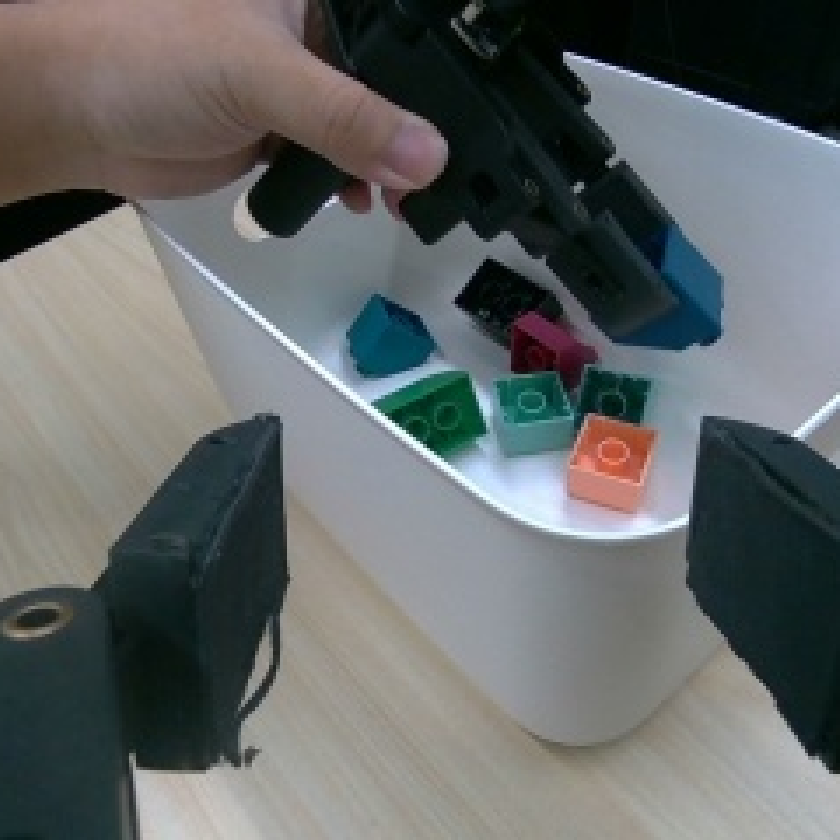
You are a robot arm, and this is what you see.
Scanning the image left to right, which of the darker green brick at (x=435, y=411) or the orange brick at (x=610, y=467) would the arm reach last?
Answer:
The orange brick.
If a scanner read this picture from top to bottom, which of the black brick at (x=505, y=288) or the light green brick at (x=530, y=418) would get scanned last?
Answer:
The light green brick.
